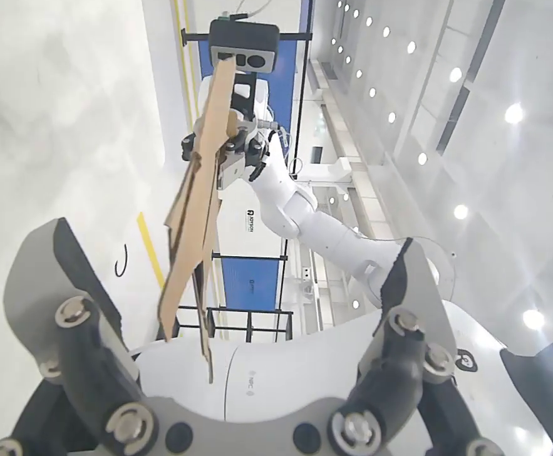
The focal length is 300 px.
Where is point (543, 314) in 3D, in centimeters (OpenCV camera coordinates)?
(310.2, 100.6, 357.6)

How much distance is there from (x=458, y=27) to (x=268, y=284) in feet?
15.425

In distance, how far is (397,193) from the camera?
564.1 centimetres

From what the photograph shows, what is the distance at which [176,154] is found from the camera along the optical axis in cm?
272.7

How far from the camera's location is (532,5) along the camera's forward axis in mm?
3480

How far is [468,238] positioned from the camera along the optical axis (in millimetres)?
4495

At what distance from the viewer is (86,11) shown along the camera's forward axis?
350mm

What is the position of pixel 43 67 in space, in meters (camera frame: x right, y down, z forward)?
(-0.246, -0.171, 0.284)

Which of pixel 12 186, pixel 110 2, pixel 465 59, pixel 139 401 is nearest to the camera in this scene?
pixel 139 401

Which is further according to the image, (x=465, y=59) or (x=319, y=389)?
(x=465, y=59)

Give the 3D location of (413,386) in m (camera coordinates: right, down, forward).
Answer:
(0.030, 0.035, 0.067)

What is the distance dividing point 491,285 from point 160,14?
16.093 ft

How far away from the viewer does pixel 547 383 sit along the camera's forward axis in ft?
1.469

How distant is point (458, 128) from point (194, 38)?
3992 mm

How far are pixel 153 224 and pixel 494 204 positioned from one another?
4.294 m

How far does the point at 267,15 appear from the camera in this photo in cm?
253.6

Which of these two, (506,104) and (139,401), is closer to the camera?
(139,401)

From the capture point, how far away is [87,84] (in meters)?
0.368

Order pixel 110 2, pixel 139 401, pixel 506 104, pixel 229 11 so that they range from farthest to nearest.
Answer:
pixel 506 104 > pixel 229 11 > pixel 110 2 > pixel 139 401

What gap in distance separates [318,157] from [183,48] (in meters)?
4.288

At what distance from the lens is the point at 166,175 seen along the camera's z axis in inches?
96.62

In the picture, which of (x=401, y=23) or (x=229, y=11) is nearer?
(x=229, y=11)

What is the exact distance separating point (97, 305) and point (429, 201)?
569.7 cm
